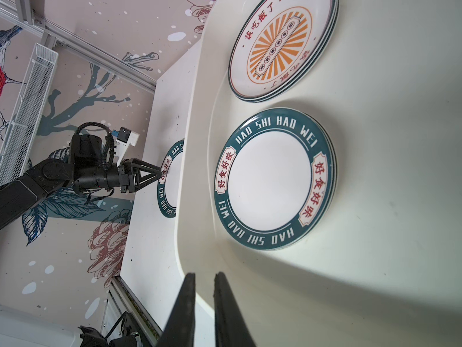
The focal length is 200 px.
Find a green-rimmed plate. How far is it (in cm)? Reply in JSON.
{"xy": [273, 177], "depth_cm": 26.5}
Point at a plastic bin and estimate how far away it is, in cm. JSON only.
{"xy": [377, 180], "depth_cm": 18.9}
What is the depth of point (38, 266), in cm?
60.2
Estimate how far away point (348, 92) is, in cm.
22.5
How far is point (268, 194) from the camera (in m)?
0.27
